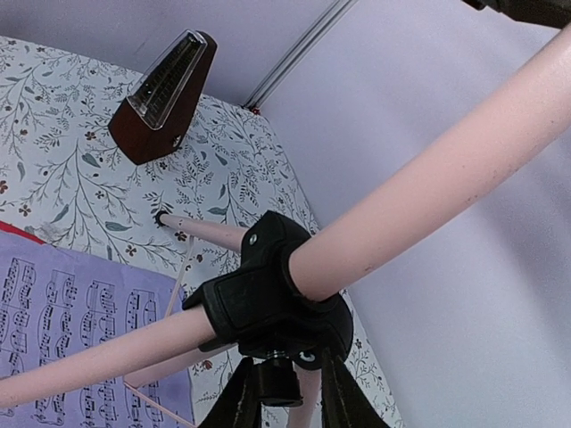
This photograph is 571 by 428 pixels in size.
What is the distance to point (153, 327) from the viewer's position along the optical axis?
85 mm

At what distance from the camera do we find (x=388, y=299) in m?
0.529

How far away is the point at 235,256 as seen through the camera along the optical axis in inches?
17.44

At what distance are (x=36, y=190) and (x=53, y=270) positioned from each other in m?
0.107

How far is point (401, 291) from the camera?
1.686 ft

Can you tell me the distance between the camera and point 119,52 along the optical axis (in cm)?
54.5

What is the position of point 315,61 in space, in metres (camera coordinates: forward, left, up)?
(0.703, -0.072, 0.380)

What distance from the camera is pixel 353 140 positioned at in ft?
2.008

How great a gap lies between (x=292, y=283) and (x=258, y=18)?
718mm

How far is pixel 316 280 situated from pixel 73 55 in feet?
2.083

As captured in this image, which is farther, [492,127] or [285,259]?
[285,259]

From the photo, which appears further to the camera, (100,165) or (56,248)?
(100,165)

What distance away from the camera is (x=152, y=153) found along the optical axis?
42.3 centimetres

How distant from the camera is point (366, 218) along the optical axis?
7.5cm

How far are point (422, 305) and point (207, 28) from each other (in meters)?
0.727

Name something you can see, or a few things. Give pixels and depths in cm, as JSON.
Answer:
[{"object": "black hub", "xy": [268, 303], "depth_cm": 8.5}]

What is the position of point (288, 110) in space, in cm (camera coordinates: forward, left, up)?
(75.1, -0.4, 26.2)

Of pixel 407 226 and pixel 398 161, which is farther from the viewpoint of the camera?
pixel 398 161
